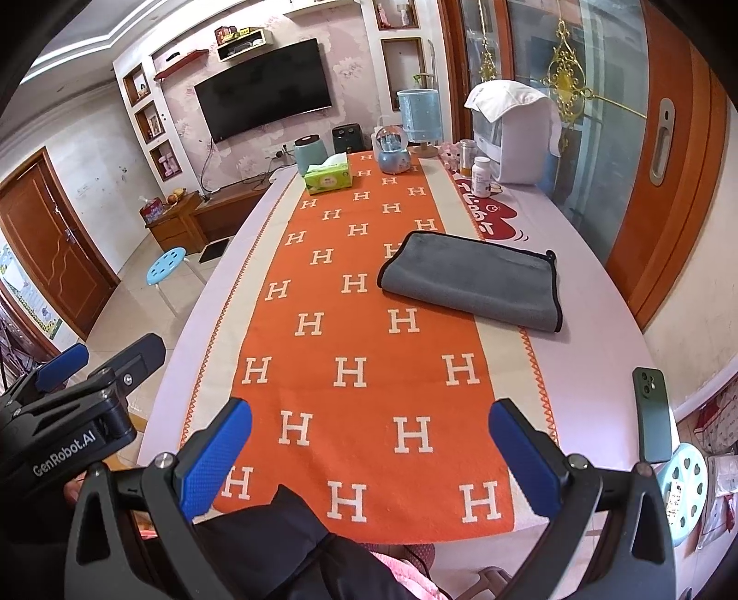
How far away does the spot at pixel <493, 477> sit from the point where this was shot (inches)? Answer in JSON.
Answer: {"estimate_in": 10.3}
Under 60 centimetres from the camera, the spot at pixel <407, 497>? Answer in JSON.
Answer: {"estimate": true}
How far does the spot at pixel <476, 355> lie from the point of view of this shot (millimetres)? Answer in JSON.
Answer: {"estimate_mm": 368}
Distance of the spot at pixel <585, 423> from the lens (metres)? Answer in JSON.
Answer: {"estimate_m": 0.270}
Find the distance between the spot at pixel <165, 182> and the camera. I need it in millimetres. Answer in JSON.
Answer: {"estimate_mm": 2041}
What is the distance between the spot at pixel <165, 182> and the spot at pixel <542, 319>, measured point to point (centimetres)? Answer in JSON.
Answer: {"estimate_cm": 316.6}
